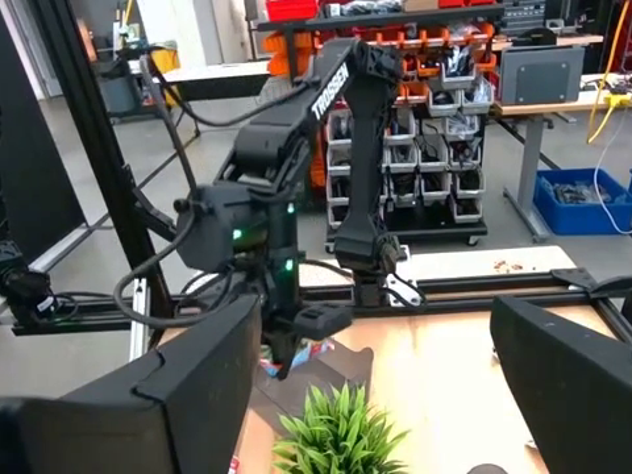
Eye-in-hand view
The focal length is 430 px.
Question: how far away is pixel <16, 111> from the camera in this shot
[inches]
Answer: About 107 in.

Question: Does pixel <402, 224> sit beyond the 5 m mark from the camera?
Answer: no

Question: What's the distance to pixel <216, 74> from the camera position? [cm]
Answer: About 461 cm from the camera.

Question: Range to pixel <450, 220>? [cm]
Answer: The depth is 238 cm.

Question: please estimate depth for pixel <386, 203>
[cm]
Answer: About 237 cm.

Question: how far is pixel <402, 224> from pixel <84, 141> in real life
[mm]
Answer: Estimated: 1972 mm.

